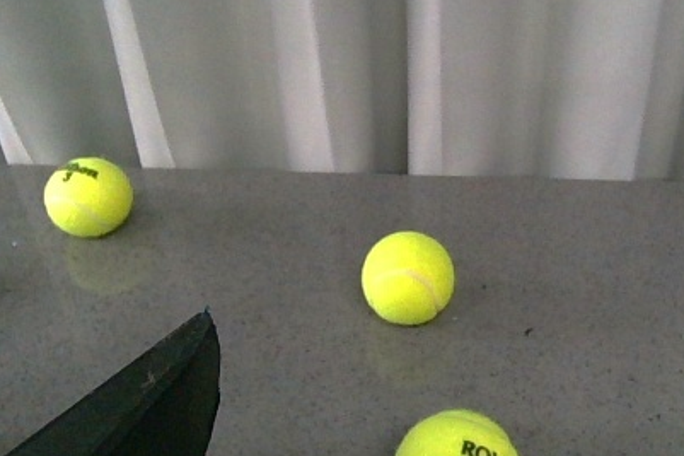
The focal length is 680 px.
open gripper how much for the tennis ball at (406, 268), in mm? Around 65 mm.
